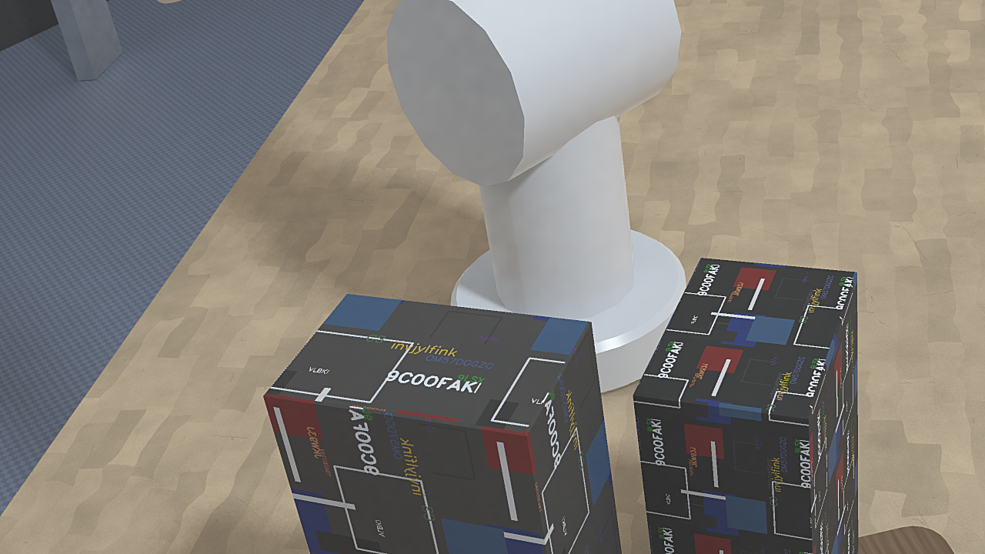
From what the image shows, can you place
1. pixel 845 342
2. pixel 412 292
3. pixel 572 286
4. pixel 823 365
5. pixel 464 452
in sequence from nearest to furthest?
1. pixel 464 452
2. pixel 823 365
3. pixel 845 342
4. pixel 572 286
5. pixel 412 292

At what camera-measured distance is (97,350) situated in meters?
2.153

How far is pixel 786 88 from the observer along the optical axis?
1.049m

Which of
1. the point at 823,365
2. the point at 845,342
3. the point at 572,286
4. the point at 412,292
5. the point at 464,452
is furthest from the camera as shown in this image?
the point at 412,292

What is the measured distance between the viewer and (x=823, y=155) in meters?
0.954

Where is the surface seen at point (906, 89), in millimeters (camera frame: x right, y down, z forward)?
(306, -138, 1018)

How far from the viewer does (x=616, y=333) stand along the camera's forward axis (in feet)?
2.477

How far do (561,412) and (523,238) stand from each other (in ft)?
0.923

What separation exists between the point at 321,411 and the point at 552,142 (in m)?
0.259

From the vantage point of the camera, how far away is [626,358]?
757 millimetres

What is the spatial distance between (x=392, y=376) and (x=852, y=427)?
0.689 feet

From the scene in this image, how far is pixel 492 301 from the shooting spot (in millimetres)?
800

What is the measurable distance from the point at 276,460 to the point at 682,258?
0.287 metres

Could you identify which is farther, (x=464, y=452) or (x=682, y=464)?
(x=682, y=464)

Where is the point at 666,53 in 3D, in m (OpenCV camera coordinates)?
(0.091, -0.117, 0.720)

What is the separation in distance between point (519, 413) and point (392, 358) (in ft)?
0.196

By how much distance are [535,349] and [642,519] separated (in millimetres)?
226

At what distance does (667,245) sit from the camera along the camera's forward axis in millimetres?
887

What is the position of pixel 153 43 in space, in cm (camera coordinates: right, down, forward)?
(-79.3, -54.6, 322.4)

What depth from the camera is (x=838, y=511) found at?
0.563m

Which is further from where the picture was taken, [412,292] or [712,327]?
[412,292]

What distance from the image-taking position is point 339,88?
116.8cm
